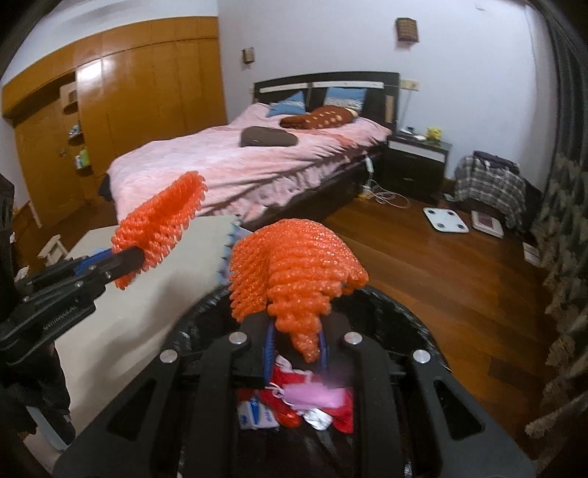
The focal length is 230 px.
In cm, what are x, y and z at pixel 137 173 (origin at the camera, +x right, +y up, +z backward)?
(-68.8, 29.5, -78.0)

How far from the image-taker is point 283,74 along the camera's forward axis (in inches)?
84.61

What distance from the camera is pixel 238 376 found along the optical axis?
0.211 feet

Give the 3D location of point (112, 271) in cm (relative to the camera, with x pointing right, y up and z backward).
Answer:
(-12.5, -2.1, -11.6)

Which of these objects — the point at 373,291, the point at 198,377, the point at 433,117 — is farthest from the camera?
the point at 433,117

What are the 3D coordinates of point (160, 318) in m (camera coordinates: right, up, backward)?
(-0.206, -0.119, -0.286)

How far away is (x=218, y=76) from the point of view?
8.962 ft

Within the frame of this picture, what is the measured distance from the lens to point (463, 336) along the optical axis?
0.662 m

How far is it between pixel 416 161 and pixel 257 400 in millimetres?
1694

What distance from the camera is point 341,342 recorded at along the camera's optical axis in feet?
0.253

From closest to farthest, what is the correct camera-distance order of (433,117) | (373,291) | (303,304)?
(303,304), (373,291), (433,117)

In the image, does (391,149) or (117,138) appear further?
(117,138)

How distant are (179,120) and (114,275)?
3479mm

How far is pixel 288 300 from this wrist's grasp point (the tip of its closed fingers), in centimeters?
3.4

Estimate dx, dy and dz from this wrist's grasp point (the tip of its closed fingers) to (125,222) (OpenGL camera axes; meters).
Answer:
(-0.138, 0.052, -0.014)

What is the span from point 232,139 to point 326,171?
0.664 metres

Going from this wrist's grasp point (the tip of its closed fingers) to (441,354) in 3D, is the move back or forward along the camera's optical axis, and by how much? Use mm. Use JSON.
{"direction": "forward", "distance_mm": 73}

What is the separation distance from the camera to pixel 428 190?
4.781ft

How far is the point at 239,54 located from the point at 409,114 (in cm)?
252.2

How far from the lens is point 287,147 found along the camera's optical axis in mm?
1050

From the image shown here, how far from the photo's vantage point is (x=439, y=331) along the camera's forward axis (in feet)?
2.344

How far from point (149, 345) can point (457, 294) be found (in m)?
1.142

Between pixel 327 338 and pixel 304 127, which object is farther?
pixel 304 127

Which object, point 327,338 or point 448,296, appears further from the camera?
point 448,296

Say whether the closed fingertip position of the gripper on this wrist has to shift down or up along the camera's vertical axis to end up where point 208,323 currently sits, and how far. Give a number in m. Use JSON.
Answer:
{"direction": "down", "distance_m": 0.075}

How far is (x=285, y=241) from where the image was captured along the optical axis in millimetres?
123

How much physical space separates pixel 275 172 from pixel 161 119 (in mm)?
2702
